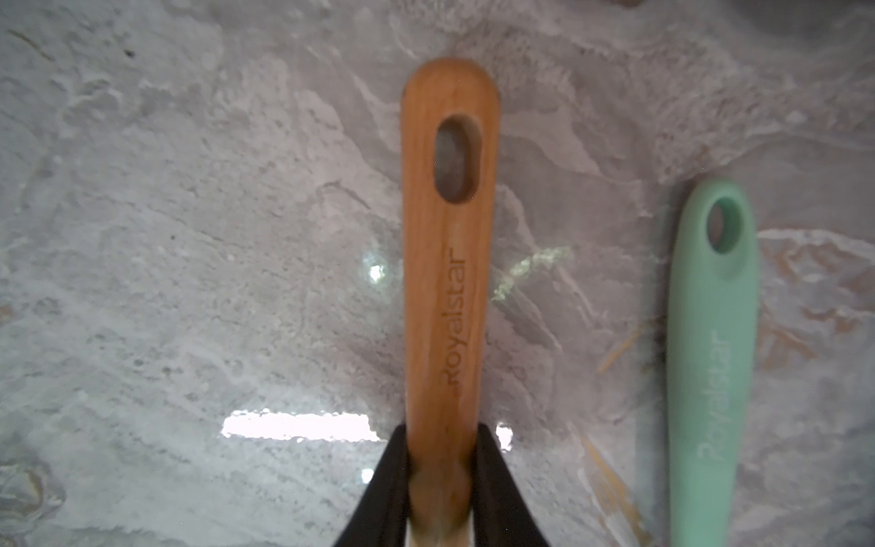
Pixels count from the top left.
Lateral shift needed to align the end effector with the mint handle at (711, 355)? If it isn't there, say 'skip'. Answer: Around 7.2 cm right.
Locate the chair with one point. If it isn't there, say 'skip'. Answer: skip
